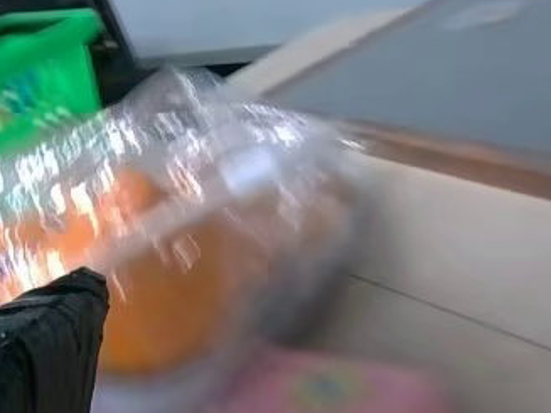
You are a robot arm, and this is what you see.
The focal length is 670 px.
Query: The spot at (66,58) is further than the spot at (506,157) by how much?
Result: 29.4 cm
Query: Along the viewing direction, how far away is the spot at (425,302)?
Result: 28.5 cm
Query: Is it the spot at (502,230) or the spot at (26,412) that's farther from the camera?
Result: The spot at (502,230)
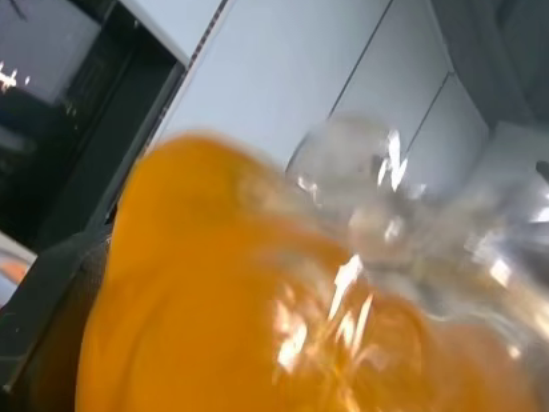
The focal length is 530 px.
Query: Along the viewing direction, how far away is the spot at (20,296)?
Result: 6.6 cm
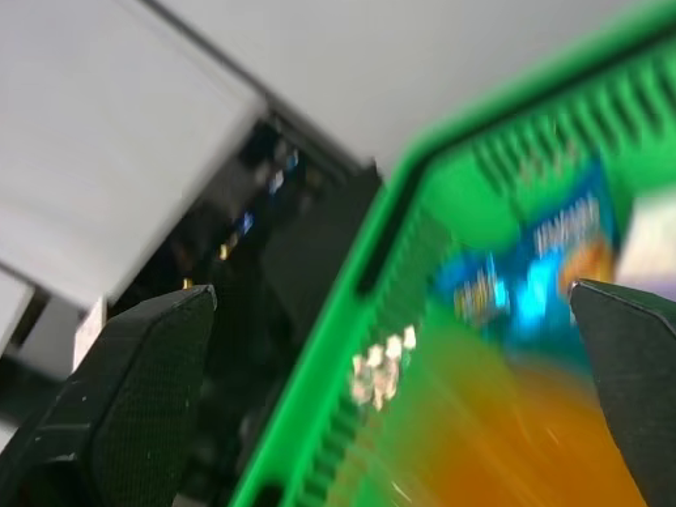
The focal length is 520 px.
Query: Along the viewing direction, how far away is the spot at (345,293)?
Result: 34.9 cm
